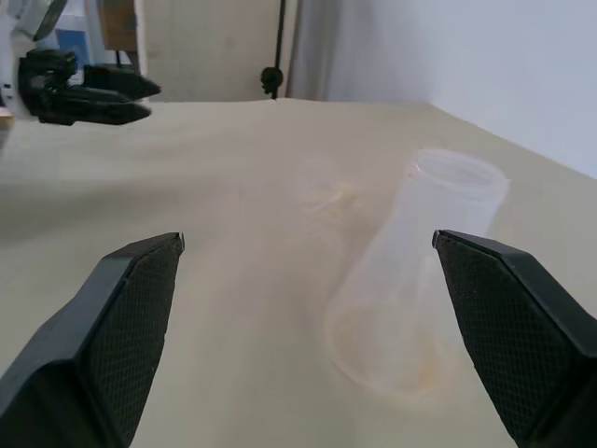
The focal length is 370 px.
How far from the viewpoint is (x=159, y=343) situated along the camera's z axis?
3.24 inches

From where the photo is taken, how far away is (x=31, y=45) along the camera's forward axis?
0.880ft

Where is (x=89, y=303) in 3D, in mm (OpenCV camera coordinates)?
(-35, 14, 62)

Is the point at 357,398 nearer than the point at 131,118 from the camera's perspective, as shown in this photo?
Yes

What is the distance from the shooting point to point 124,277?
6.8cm

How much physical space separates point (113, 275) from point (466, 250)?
76 mm

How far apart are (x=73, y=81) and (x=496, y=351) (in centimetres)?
33.1

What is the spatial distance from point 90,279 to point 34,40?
0.293 meters

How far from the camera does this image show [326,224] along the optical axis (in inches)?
13.34

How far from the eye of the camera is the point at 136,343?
7.0 centimetres

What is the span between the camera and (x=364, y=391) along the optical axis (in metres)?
0.197

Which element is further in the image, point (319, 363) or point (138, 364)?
point (319, 363)

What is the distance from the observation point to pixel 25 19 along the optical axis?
0.851 feet

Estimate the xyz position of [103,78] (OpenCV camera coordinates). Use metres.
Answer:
(-0.160, -0.121, 0.306)

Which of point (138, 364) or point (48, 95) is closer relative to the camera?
point (138, 364)

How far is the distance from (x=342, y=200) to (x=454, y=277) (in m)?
0.288

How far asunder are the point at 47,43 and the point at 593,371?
36.2cm

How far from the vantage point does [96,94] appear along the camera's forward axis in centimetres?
28.7

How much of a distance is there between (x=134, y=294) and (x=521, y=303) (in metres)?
0.072

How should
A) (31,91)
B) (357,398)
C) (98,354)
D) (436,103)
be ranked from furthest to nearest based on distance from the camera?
(436,103) → (31,91) → (357,398) → (98,354)

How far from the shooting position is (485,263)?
77 millimetres

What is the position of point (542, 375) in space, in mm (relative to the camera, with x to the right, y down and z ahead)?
(42, 26, 61)

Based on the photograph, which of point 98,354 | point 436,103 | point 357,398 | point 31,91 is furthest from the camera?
point 436,103
